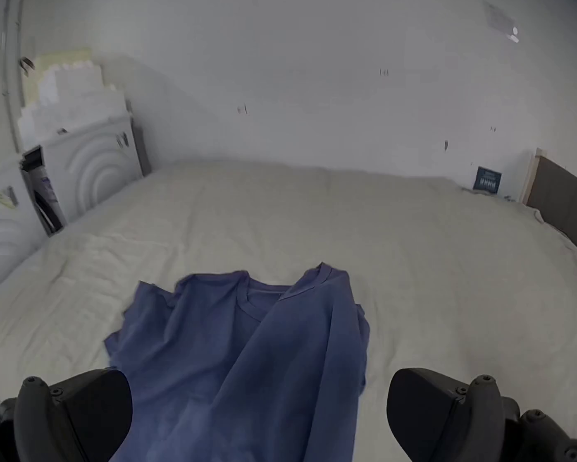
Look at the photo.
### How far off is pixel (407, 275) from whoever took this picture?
Approximately 41.6 cm

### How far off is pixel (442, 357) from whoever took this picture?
Approximately 26.9 cm

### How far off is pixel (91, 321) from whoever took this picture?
Approximately 28.8 cm

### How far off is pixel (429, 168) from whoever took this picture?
Approximately 100.4 cm

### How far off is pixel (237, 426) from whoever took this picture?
Approximately 18.9 cm

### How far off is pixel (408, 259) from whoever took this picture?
Approximately 45.8 cm

